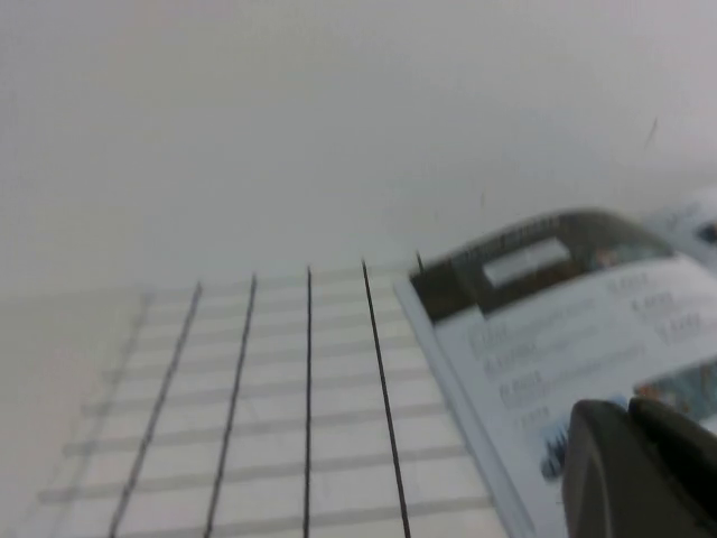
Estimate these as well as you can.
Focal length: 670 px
Seen from the camera, pixel (612, 467) lies at a depth of 87 mm.
Seen from the camera, pixel (45, 276) lies at a depth of 611 mm.
Seen from the camera, pixel (514, 373) lies at a depth of 425 mm.
Seen from the camera, pixel (549, 276) lies at a depth of 506 mm.
